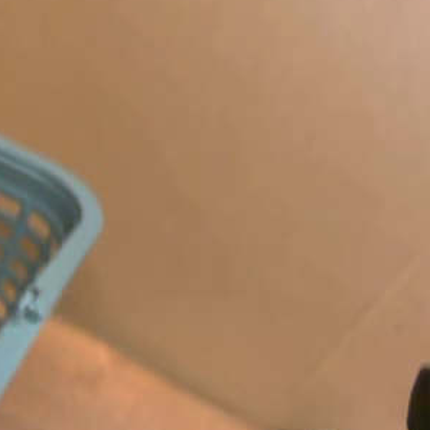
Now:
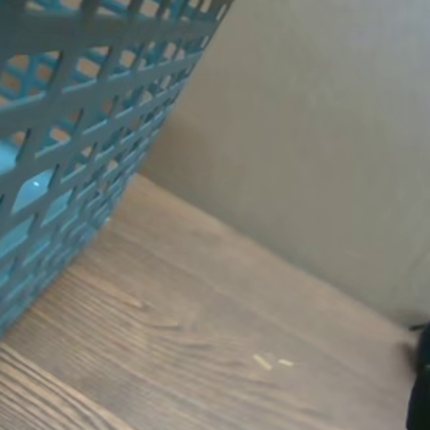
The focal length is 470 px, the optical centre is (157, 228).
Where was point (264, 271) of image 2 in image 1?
[145, 409]
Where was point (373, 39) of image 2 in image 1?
[239, 196]
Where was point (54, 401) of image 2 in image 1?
out of view
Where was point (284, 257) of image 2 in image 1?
[173, 377]
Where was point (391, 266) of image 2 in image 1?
[269, 390]
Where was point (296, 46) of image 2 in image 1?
[170, 195]
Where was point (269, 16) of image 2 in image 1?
[142, 165]
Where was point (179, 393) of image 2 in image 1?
out of view
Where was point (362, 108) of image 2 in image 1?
[234, 255]
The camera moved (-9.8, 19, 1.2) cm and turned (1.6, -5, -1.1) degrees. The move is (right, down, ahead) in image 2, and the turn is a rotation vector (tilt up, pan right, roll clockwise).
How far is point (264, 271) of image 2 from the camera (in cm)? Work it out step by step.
In image 1: (145, 409)
Lens distortion: small
Without the rotation = (145, 409) rotated by (-1.6, 5, 1.1) degrees = (183, 425)
Shift in y = 425 - 271 = 154 px
Pixels from centre = 425 - 228 = 197 px
Depth = (focal length × move down - pixels from centre × move ahead) / shift = (470 × 19 - 197 × 1.2) / 154 = (8930 - 236.4) / 154 = 8693.6 / 154 = 56.5 cm
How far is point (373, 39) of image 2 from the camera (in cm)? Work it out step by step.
In image 1: (239, 196)
Lens distortion: small
Without the rotation = (239, 196) rotated by (-1.6, 5, 1.1) degrees = (282, 211)
Shift in y = 211 - 39 = 172 px
Pixels from centre = 211 - 228 = -17 px
Depth = (focal length × move down - pixels from centre × move ahead) / shift = (470 × 19 - (-17) × 1.2) / 172 = (8930 - (-20.4)) / 172 = 8950.4 / 172 = 52.0 cm
